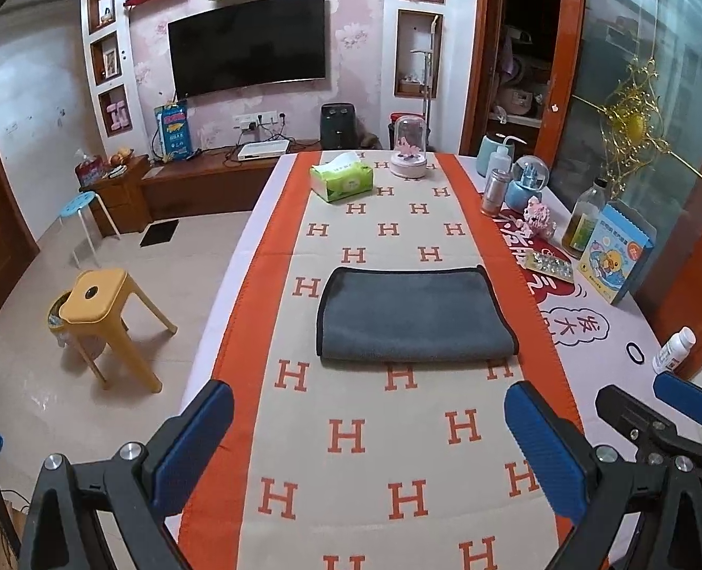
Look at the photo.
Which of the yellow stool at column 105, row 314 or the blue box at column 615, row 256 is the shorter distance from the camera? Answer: The blue box.
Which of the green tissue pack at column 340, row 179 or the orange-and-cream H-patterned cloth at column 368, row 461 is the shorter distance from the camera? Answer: The orange-and-cream H-patterned cloth.
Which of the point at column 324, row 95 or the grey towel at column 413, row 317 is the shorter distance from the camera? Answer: The grey towel at column 413, row 317.
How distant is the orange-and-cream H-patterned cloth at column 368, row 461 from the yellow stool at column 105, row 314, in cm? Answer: 108.7 centimetres.
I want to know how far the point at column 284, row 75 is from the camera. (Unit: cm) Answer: 179.0 centimetres.
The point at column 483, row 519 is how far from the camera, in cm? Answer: 27.9 centimetres.
